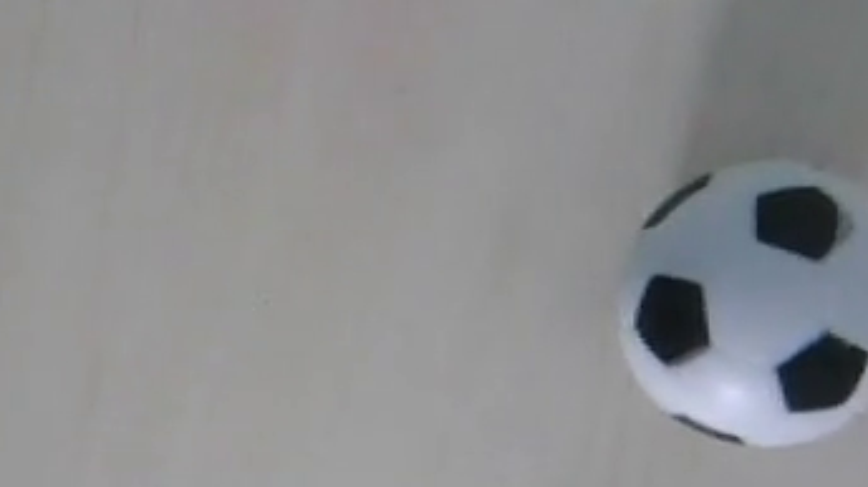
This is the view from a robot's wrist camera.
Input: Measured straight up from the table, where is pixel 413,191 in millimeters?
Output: 0 millimeters
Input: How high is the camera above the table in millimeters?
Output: 175 millimeters
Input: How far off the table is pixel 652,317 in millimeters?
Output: 27 millimeters
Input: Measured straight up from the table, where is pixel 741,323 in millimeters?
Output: 35 millimeters
